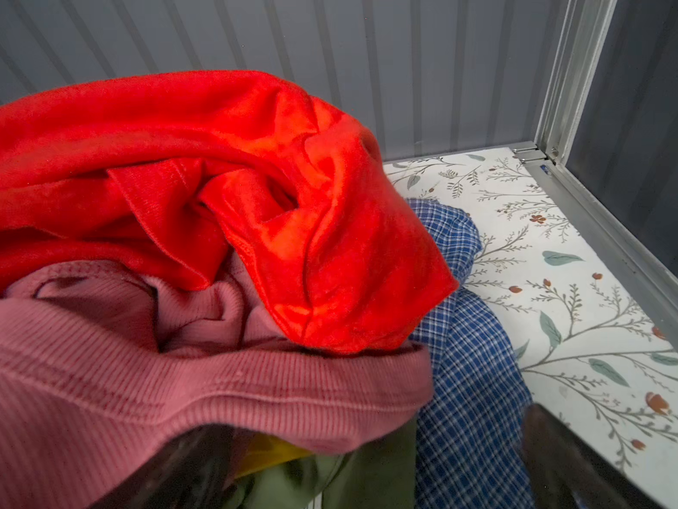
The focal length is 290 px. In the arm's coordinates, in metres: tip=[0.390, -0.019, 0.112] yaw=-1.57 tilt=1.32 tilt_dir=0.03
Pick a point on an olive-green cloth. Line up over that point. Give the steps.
Olive-green cloth: at (365, 481)
Where the gripper would land: (379, 431)
Offset right in the image: about -0.010 m
Offset up in the image: about -0.004 m
Image right, in the arm's axes = (cos(yaw), sin(yaw)) = (cos(-1.57), sin(-1.57)) = (0.001, -1.000)
Image up, in the arm's axes = (-sin(yaw), cos(yaw)) = (1.000, 0.001)
Move = offset right * image right + offset up * image up = -0.010 * (0.001, -1.000) + (-0.004) * (1.000, 0.001) = (-0.004, 0.010) m
Target = tip + move = (0.390, -0.019) + (-0.004, 0.010) = (0.386, -0.009) m
Length of the move = sqrt((-0.004)^2 + 0.010^2) = 0.011 m
Already lined up (within 0.02 m)? 0.011 < 0.02, so yes
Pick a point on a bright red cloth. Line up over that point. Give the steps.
Bright red cloth: at (144, 171)
Where the gripper would land: (379, 431)
Offset right in the image: about -0.087 m
Offset up in the image: about 0.069 m
Image right, in the arm's axes = (cos(yaw), sin(yaw)) = (cos(-1.57), sin(-1.57)) = (0.001, -1.000)
Image up, in the arm's axes = (-sin(yaw), cos(yaw)) = (1.000, 0.001)
Move = offset right * image right + offset up * image up = -0.087 * (0.001, -1.000) + 0.069 * (1.000, 0.001) = (0.069, 0.087) m
Target = tip + move = (0.390, -0.019) + (0.069, 0.087) = (0.459, 0.068) m
Length of the move = sqrt(0.069^2 + 0.087^2) = 0.111 m
Already lined up (within 0.02 m)? 0.111 >= 0.02, so no
